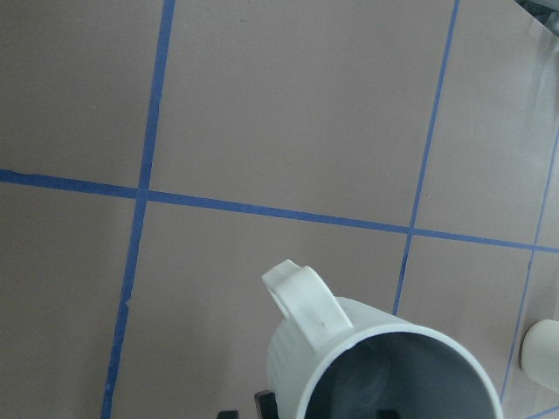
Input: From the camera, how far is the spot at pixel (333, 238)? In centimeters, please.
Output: 51.5cm
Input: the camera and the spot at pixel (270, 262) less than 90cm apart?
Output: Yep
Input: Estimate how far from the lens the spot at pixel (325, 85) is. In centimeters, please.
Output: 47.4cm
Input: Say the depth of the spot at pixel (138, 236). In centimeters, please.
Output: 37.8cm
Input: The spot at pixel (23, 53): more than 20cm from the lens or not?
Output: Yep
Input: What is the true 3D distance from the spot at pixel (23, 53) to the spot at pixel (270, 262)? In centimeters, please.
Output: 30.2cm
